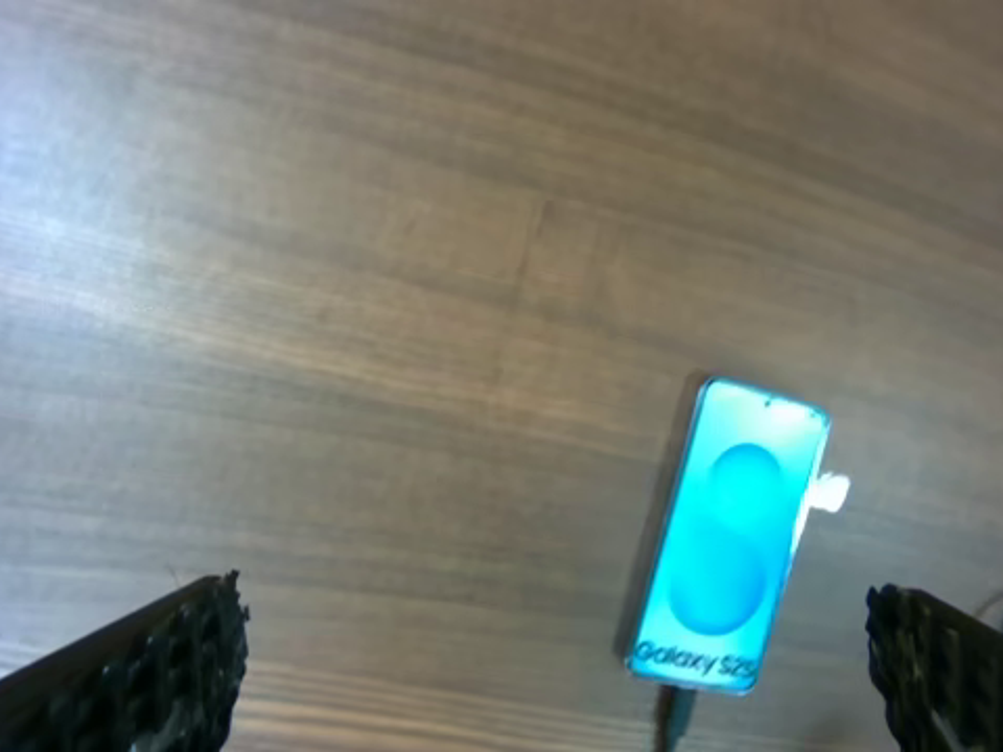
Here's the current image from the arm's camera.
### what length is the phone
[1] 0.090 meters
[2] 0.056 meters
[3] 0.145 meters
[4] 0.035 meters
3

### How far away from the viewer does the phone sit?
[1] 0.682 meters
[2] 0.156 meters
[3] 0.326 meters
3

